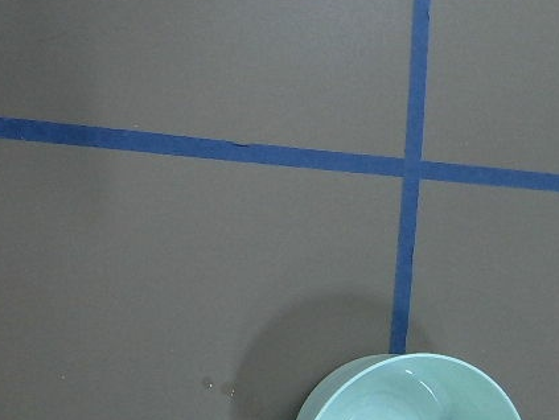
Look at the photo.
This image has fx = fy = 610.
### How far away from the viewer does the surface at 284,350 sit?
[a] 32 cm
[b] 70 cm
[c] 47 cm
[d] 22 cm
a

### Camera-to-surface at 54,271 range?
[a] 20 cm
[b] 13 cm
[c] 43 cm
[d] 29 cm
d

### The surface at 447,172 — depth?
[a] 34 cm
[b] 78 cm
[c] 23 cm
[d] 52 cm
a

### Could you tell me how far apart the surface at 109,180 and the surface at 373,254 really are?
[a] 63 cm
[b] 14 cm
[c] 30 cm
b

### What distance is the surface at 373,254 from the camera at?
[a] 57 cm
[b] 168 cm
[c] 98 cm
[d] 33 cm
d

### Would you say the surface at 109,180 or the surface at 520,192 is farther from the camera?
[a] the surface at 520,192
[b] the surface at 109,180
a

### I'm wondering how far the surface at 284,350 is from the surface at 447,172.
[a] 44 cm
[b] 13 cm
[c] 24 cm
b

